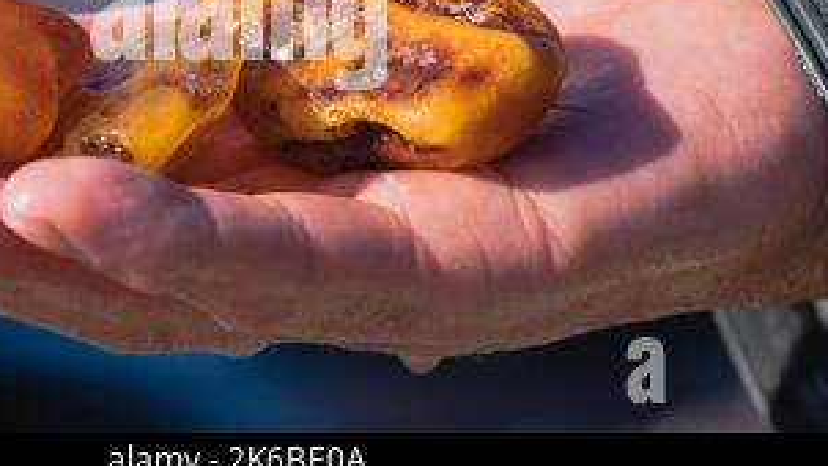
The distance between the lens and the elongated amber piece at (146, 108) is 396 millimeters.
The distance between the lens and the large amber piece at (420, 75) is 403 millimeters.
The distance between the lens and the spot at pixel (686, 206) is 403 millimeters.
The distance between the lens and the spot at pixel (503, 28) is 406 millimeters.
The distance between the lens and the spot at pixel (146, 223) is 346 millimeters.
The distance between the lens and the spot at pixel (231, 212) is 356 millimeters.
